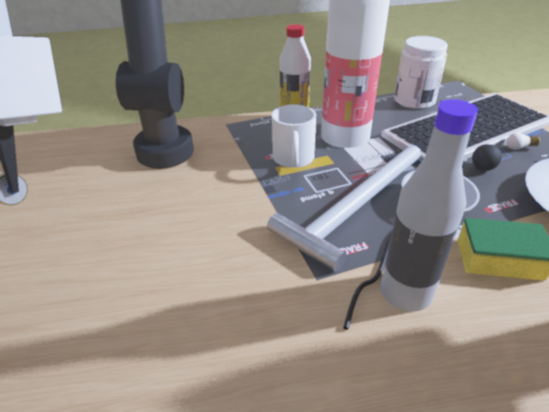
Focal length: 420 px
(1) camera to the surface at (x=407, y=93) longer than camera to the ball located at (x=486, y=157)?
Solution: yes
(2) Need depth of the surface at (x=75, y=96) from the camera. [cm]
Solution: 240.0 cm
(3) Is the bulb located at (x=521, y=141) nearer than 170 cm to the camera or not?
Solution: yes
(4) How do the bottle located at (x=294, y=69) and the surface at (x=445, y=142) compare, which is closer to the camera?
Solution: the surface at (x=445, y=142)
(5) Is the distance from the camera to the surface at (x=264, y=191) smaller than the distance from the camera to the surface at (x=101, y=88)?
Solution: yes
